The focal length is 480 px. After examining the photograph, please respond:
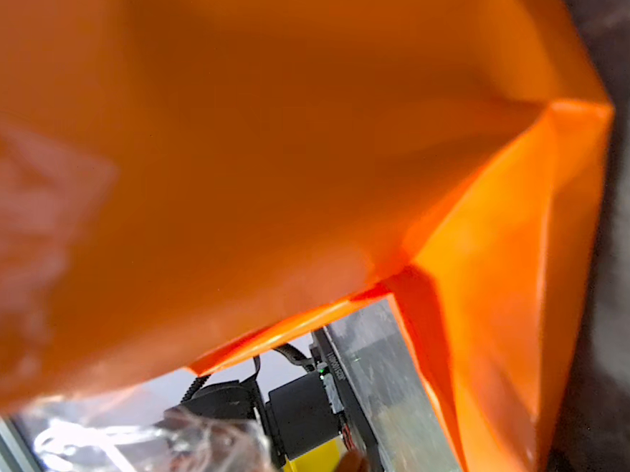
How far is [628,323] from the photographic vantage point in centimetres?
5.9

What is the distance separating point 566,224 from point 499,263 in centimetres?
1.4

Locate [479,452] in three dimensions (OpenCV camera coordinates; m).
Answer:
(0.033, 0.041, 0.094)

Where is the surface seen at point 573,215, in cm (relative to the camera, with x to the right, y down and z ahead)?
(3.2, -0.2, 5.4)

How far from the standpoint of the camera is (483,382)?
0.084 m

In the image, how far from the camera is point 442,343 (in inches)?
3.73

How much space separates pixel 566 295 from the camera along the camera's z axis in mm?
62

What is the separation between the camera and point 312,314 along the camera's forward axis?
0.320 ft

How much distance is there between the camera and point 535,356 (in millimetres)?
67

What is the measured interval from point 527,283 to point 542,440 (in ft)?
0.100

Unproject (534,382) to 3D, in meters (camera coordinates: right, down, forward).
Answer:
(0.033, 0.021, 0.070)

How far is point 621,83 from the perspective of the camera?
0.048 metres

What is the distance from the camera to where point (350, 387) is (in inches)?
17.59

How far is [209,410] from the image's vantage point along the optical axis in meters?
0.460

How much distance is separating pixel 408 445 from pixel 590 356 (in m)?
0.205
